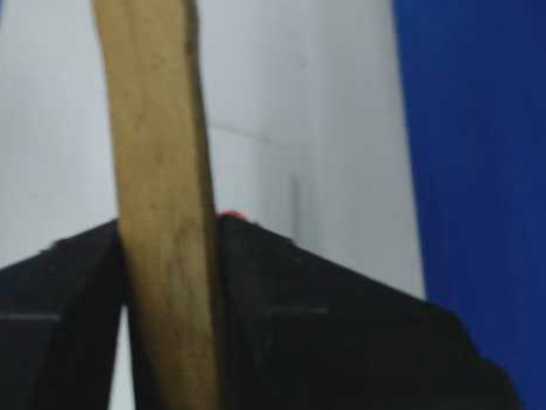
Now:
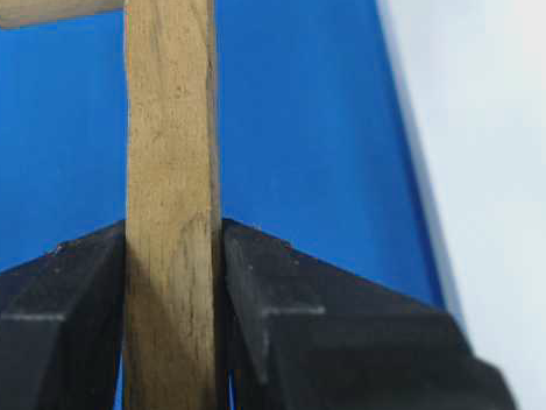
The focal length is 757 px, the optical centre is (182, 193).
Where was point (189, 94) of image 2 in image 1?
moved
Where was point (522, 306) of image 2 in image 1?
out of view
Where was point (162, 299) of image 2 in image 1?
moved
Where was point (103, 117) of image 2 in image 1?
out of view
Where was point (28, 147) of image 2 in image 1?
out of view
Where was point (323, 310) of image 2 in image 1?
on the gripper
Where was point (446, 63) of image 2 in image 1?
[4, 152]
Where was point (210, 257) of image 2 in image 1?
moved
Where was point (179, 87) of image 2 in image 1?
moved
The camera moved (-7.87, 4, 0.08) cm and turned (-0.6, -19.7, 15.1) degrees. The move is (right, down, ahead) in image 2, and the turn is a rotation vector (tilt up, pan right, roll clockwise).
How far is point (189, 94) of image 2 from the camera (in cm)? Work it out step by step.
In image 1: it moved, so can't triangulate
Depth by eye ≈ 13.9 cm
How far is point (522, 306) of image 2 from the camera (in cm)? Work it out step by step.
In image 1: out of view, so can't triangulate
Depth by eye ≈ 27.2 cm
